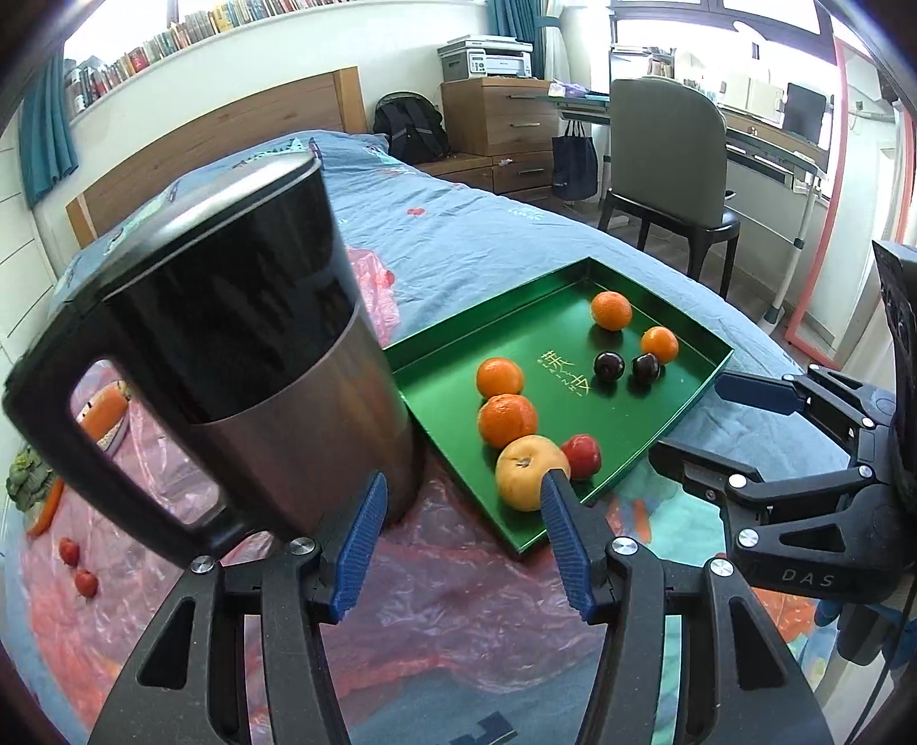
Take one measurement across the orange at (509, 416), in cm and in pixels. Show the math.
Real size ≈ 4.5 cm
Endpoints: (479, 431), (533, 405)
Apparent size = √((533 − 479)² + (431 − 405)²) = 60 px
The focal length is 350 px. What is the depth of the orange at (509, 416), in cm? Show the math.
Distance from the camera = focal length × real size ÷ apparent size = 350 × 4.5 ÷ 60 = 26.2 cm
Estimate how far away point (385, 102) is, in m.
1.277
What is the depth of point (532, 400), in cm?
30.7
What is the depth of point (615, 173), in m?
0.936
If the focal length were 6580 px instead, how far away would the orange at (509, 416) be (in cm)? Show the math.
Distance from the camera = focal length × real size ÷ apparent size = 6580 × 4.5 ÷ 60 = 493.5 cm
